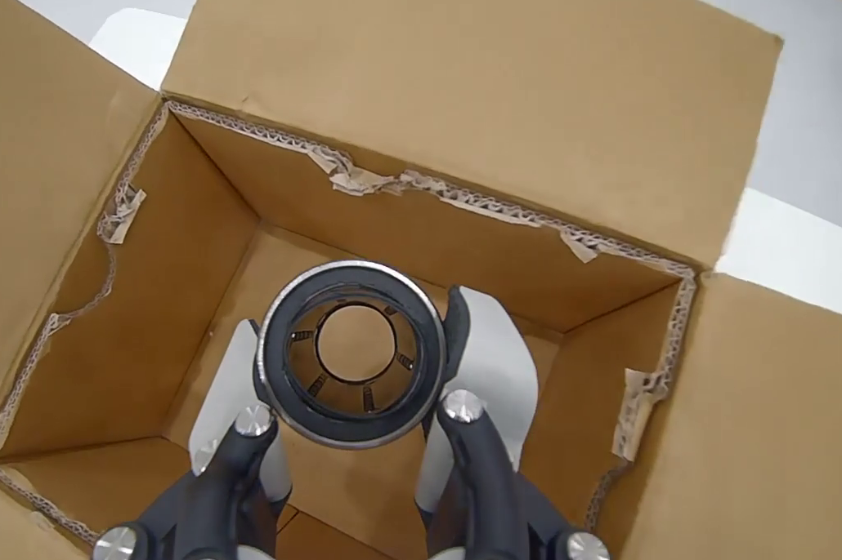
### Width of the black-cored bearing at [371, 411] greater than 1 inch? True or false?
true

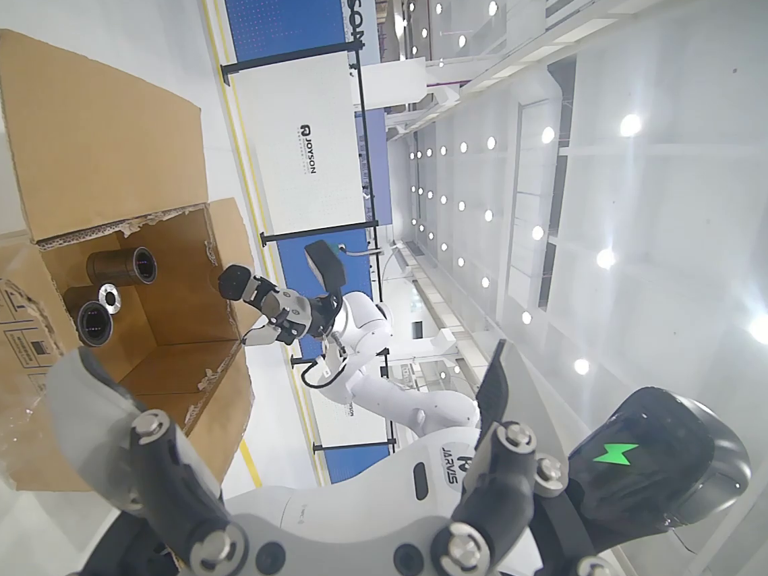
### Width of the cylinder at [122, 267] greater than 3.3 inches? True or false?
false

